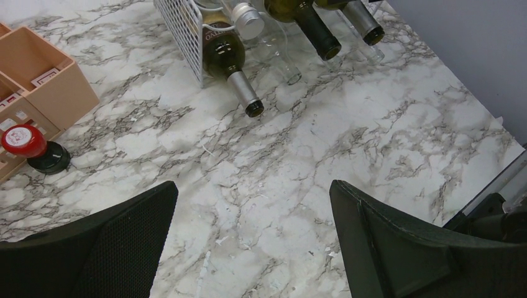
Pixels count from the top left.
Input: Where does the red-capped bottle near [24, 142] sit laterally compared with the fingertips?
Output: Left: 0.256 m
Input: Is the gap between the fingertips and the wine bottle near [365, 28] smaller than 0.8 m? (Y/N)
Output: Y
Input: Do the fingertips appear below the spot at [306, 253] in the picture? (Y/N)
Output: N
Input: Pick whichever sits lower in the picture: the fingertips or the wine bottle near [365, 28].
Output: The fingertips
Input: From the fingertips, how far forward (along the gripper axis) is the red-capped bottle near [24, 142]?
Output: 0.116 m
